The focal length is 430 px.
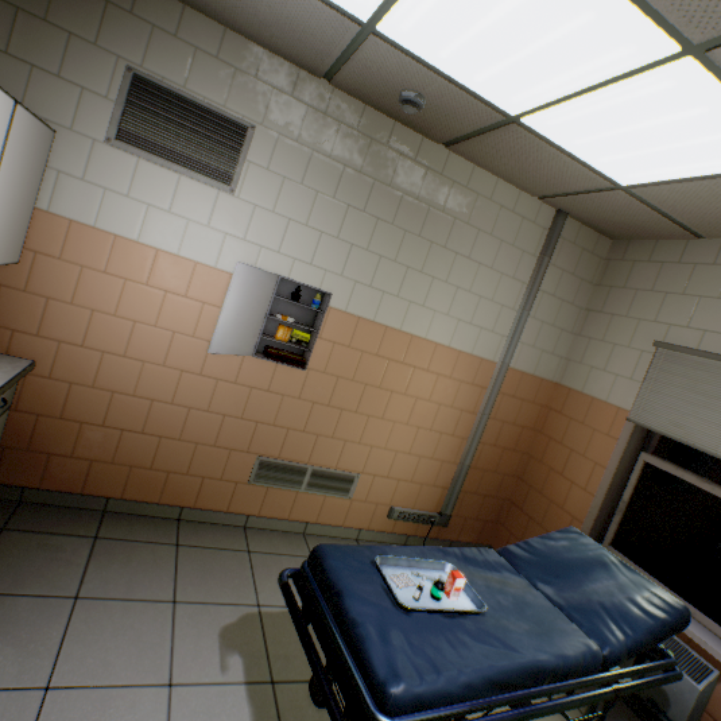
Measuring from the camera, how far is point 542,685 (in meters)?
1.91

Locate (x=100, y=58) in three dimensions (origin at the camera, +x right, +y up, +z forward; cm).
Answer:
(-151, 176, 235)

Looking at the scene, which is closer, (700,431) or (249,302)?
(249,302)

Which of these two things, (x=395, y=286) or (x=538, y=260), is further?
(x=538, y=260)

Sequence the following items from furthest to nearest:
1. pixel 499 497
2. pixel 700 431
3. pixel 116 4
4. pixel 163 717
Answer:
pixel 499 497 → pixel 700 431 → pixel 116 4 → pixel 163 717

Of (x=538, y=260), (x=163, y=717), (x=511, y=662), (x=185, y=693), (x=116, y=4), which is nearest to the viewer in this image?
(x=511, y=662)

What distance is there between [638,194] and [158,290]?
10.9ft

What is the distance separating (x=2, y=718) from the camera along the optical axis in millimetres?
1717

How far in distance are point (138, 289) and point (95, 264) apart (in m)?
0.28

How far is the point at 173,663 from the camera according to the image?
2.19 meters

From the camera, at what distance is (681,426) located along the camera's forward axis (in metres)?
3.16

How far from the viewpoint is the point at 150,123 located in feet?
8.24

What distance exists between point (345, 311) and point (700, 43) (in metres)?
2.36

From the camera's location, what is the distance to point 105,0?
7.50 feet

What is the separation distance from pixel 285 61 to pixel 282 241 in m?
1.16

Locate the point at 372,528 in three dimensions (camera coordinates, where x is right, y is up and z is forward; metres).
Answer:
(0.10, -1.47, 3.92)

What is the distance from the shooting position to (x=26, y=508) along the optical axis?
2.78m

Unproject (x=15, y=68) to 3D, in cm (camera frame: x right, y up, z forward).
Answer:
(-191, 162, 223)

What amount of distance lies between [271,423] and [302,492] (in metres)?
0.67

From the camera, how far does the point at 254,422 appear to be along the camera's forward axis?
3.27 meters

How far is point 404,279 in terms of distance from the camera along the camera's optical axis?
11.2ft

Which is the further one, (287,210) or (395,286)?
(395,286)

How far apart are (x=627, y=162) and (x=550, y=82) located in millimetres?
864
